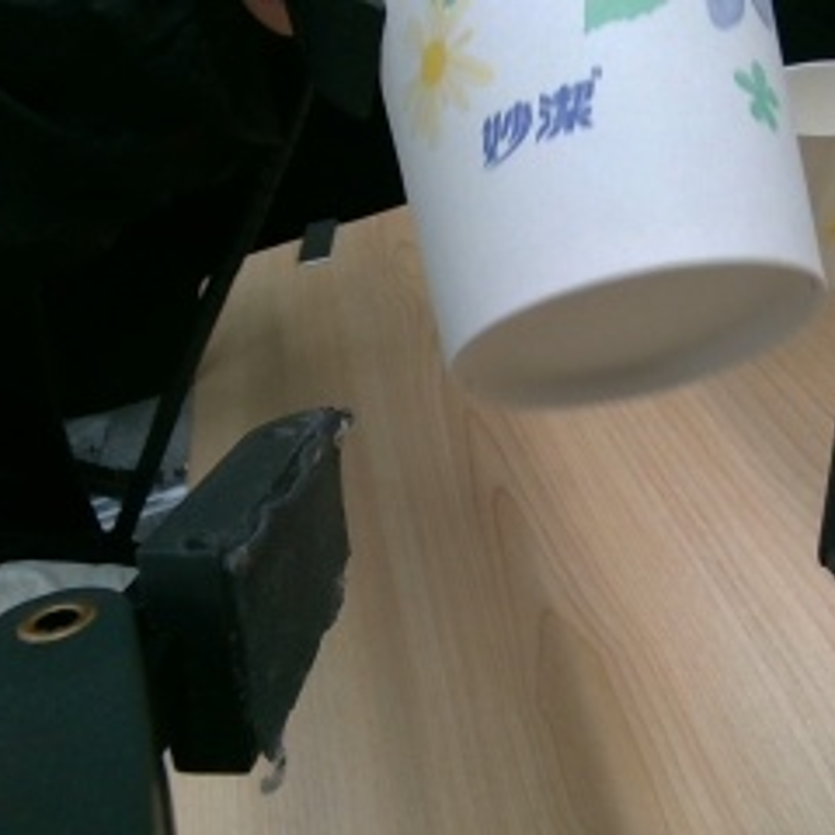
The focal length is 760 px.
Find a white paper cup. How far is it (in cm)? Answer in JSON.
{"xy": [593, 133], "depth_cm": 9.4}
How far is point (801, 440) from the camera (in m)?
0.279
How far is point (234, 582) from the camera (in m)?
0.067
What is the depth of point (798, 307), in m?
0.109
